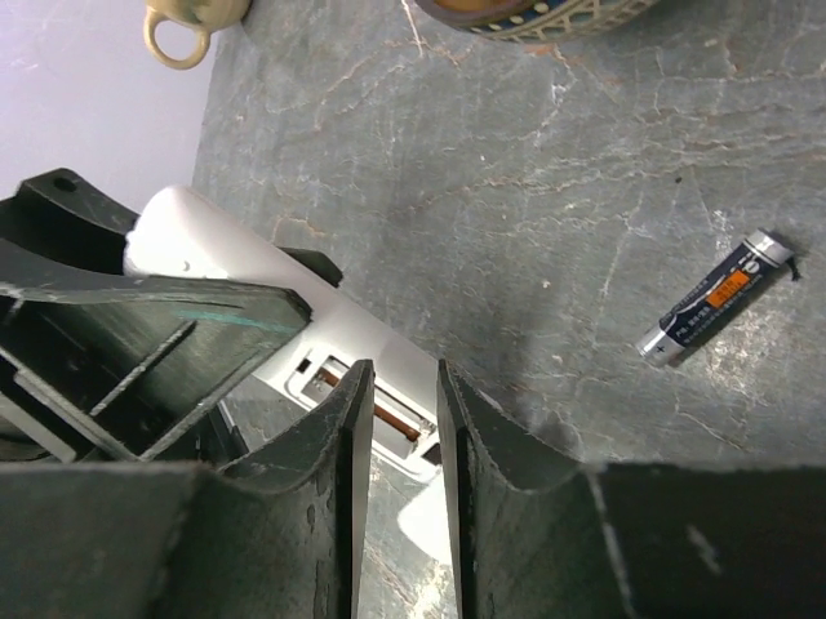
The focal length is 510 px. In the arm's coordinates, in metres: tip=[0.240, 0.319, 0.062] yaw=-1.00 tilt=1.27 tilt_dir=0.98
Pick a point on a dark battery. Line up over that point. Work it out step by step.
Dark battery: pixel (762, 254)
Going straight down, the gripper lands at: (520, 376)
Offset right in the image ≈ 0.082 m
Offset up in the image ≈ 0.024 m
Image right, in the arm's axes = (cos(yaw), sin(yaw)) = (cos(-1.00), sin(-1.00)) = (0.540, -0.841)
Image up, in the arm's axes = (-sin(yaw), cos(yaw)) = (0.841, 0.540)
Move = offset right · image right + offset up · image up = 0.082 · (0.540, -0.841) + 0.024 · (0.841, 0.540) = (0.064, -0.056) m
Goal = tip + move = (0.240, 0.319) + (0.064, -0.056) = (0.304, 0.263) m
Distance to move = √(0.064² + (-0.056)²) = 0.085 m
Lined up before moving (within 0.02 m)? 0.085 ≥ 0.02, so no
